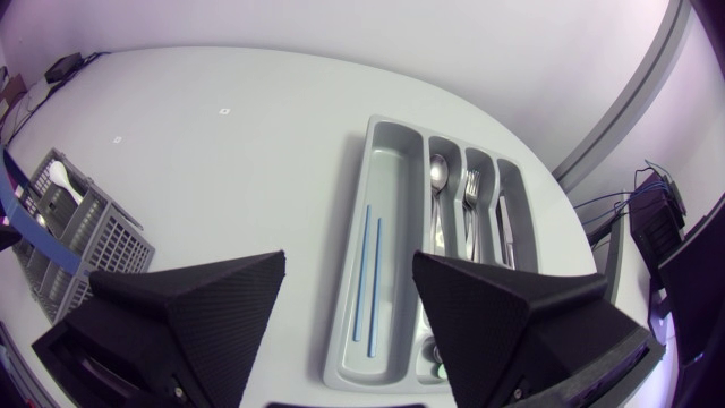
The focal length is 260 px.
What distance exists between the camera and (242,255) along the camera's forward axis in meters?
0.281

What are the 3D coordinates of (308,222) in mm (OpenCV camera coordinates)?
(-55, 40, 323)

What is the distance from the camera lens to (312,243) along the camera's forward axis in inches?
12.14

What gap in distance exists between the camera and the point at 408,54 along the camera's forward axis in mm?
559

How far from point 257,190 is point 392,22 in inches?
18.59

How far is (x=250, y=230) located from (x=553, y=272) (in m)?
0.501

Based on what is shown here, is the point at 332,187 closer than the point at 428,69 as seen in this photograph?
Yes

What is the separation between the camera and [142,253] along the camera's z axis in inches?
9.06

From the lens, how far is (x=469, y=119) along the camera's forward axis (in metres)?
0.537

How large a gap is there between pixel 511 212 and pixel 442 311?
0.387 metres

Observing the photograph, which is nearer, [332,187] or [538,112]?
[332,187]

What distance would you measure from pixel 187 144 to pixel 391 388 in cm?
43.9

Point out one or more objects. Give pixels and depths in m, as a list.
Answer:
- organizer (385, 127): 0.379 m
- metal spoon (438, 179): 0.380 m
- metal fork (470, 193): 0.388 m

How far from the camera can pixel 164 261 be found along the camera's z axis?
0.822ft

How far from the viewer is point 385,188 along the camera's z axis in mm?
375

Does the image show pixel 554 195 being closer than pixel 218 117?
No

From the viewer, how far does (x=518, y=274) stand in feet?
0.201

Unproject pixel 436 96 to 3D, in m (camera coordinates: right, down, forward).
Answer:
(0.200, -0.223, 0.560)
